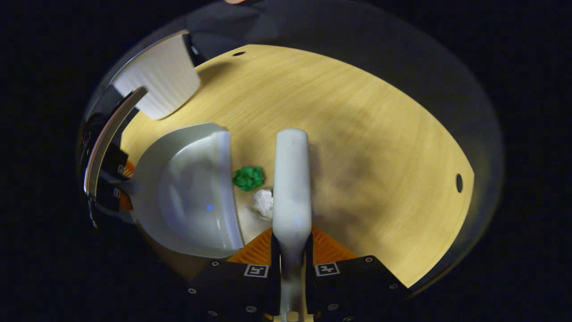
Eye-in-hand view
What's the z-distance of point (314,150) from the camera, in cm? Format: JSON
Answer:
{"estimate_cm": 18.1}
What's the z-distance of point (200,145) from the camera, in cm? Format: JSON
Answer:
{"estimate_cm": 19.1}
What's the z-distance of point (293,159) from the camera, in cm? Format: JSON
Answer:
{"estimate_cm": 11.9}
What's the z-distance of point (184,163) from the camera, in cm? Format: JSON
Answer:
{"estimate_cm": 18.2}
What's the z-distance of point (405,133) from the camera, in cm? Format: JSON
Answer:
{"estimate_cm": 18.7}
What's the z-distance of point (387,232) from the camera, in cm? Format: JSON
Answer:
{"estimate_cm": 13.7}
